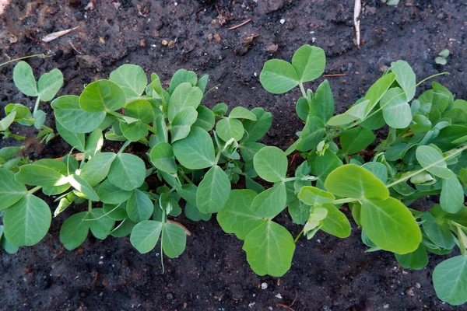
**Question:** Please tell me whether the spot at (49, 30) or the bright green foliage at (269, 249) is farther from the camera. Answer in a sentence.
**Answer:** From the camera's viewpoint, the farther of the spot at (49, 30) and the bright green foliage at (269, 249) is the spot at (49, 30).

**Question:** what's the real distance the bright green foliage at (269, 249) to the plant stem at (345, 200)
Give it in inches. Answer in a sentence.
**Answer:** The 3D distance between the bright green foliage at (269, 249) and the plant stem at (345, 200) comes to 2.7 inches.

**Question:** Please compare the green leaf at (356, 183) and the green stem at (393, 98) and say which is nearer to the camera. Answer in a sentence.
**Answer:** Of the green stem at (393, 98) and the green leaf at (356, 183), the one nearer the lens is the green leaf.

**Question:** Depth reading at the plant stem at (345, 200), in inches? Answer in a sentence.
**Answer:** The camera is separated from the plant stem at (345, 200) by 10.9 inches.

**Question:** Which is farther away in this picture, the spot at (379, 23) or the spot at (75, 117)? Answer in a sentence.
**Answer:** Comparing the spot at (75, 117) and the spot at (379, 23), the more distant object is the spot at (379, 23).

**Question:** How far off is the spot at (54, 148) from whoever took this picture, in inches? Answer in a sentence.
**Answer:** The spot at (54, 148) is at a depth of 16.4 inches.

**Question:** Say how far the green leaf at (356, 183) is from the green stem at (393, 98). Give it in inches. Answer in a sentence.
**Answer:** The green stem at (393, 98) lies at a distance from the green leaf at (356, 183) of about 3.1 inches.

